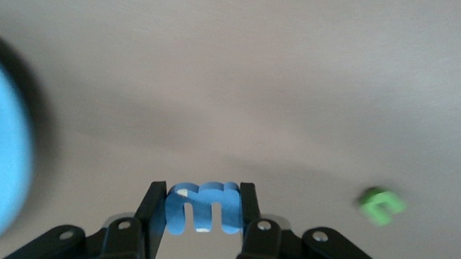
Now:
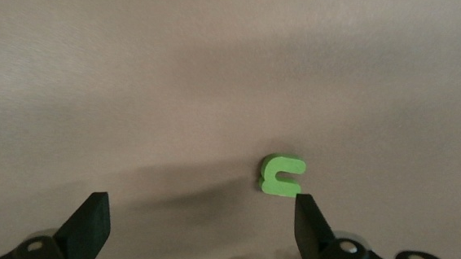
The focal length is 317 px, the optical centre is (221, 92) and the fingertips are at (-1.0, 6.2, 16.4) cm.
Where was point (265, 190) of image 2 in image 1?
[363, 209]
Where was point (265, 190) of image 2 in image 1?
[363, 209]
